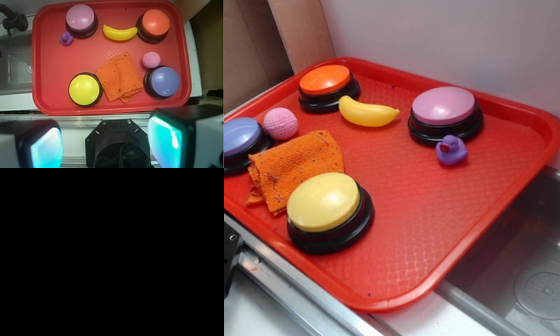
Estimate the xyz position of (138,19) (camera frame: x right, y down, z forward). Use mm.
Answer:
(85, -179, 303)

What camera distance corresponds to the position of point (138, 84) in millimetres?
273

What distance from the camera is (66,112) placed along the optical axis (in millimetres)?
288

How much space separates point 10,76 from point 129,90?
32.4 centimetres

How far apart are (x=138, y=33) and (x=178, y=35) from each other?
4.44 inches

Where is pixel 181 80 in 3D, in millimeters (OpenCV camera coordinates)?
(204, -15, 303)

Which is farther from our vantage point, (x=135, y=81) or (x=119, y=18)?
(x=119, y=18)

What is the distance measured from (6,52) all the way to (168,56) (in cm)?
45.9

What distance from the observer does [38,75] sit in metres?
0.298

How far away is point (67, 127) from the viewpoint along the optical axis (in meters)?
0.291

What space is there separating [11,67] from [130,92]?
0.333m

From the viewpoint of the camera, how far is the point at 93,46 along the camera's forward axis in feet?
1.009

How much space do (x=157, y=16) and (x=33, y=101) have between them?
377 millimetres

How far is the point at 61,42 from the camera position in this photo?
0.995 feet

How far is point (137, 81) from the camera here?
27.4 centimetres

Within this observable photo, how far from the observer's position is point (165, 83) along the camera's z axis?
26.8 centimetres

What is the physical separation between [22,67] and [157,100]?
1.234 feet

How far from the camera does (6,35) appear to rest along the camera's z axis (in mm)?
312

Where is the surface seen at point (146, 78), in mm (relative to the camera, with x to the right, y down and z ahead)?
(102, -17, 289)
